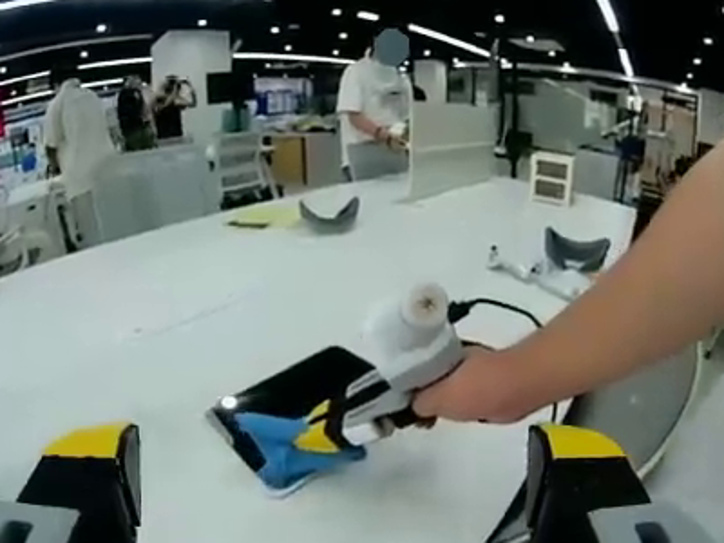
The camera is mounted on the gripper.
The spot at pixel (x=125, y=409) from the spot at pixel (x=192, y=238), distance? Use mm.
709
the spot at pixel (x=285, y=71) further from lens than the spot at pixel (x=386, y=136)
yep
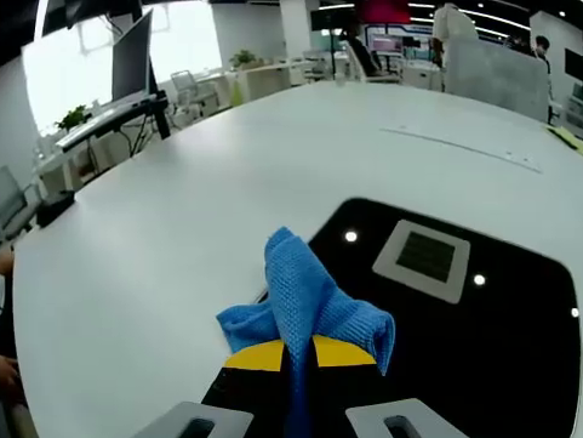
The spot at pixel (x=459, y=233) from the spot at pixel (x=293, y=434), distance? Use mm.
186
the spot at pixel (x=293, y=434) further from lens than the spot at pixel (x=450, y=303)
nope
